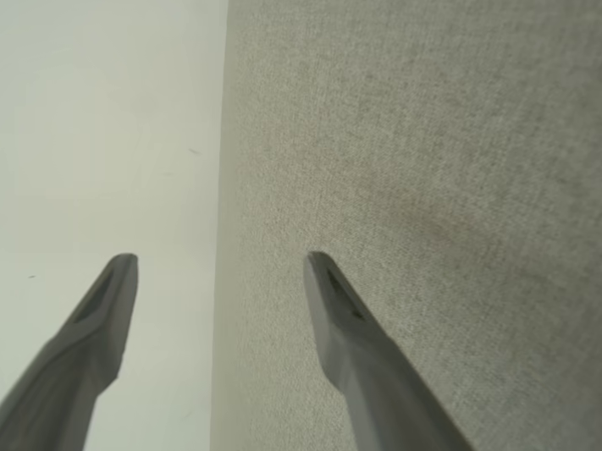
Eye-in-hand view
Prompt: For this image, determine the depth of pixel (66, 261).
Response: 548 mm.

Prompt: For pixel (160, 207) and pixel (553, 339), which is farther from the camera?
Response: Pixel (160, 207).

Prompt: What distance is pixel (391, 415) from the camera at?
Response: 70 mm.

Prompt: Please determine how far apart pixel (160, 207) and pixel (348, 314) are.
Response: 514 mm.

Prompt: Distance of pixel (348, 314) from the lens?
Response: 89 mm.

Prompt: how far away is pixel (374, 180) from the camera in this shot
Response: 149 mm.

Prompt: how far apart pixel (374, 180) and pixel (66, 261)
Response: 538 mm.

